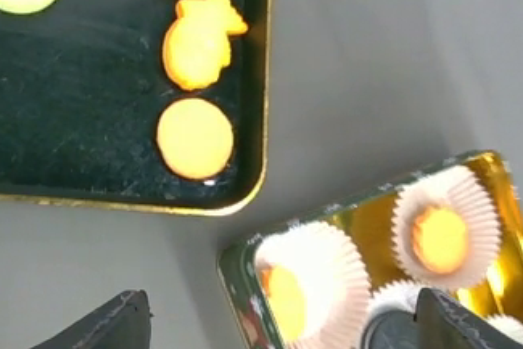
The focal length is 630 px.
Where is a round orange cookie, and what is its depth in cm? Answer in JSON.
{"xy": [195, 131], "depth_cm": 33.8}
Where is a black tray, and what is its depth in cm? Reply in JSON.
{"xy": [37, 106], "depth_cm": 31.7}
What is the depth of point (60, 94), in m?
0.321
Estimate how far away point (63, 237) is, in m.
0.319
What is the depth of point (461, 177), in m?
0.380
